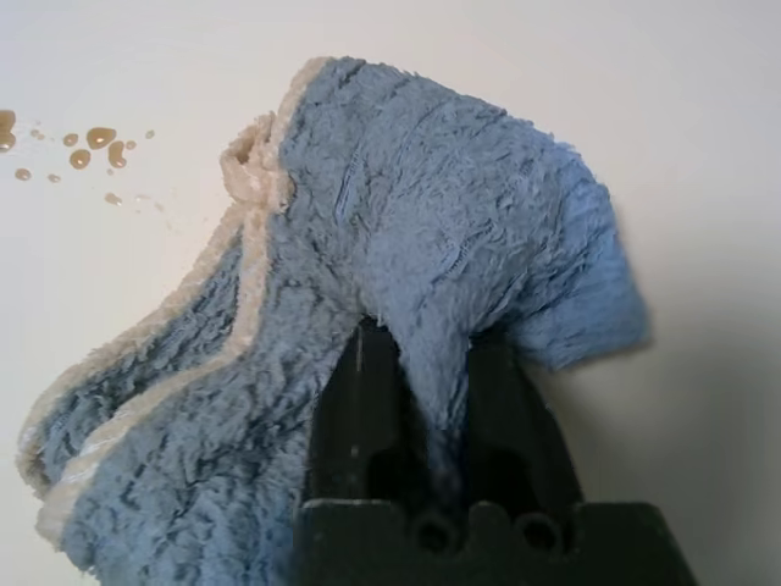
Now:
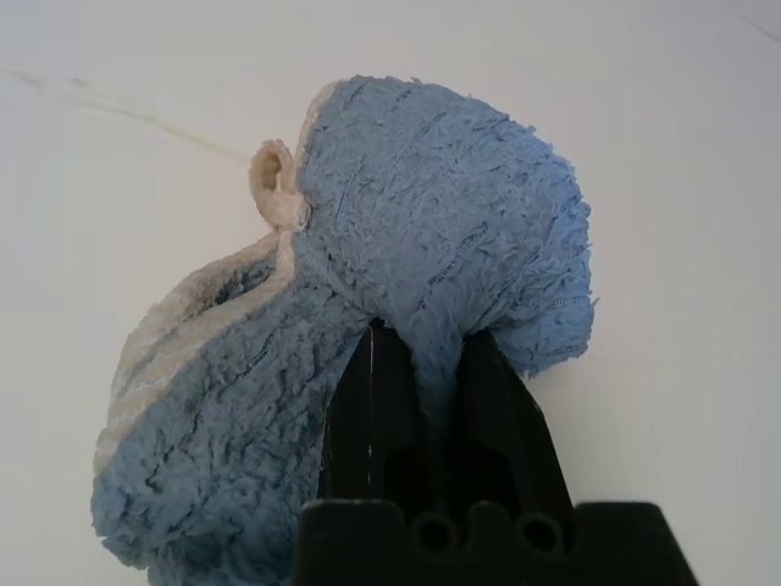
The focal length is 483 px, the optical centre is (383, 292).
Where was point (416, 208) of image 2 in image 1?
moved
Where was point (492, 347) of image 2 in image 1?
on the gripper
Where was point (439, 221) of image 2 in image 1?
moved
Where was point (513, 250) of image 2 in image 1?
moved
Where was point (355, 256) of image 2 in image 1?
moved
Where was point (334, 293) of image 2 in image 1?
moved
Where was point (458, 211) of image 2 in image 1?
moved
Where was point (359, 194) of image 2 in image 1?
moved
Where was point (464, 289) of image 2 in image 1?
moved
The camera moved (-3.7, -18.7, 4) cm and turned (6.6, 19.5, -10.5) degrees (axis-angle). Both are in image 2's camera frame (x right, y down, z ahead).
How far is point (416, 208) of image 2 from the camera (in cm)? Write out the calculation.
Same point in image 1: it moved, so can't triangulate
Depth by eye: about 10.4 cm
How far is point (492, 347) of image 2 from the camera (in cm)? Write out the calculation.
Same point in image 1: it moves with the camera, so can't triangulate
Depth by eye: about 9.8 cm
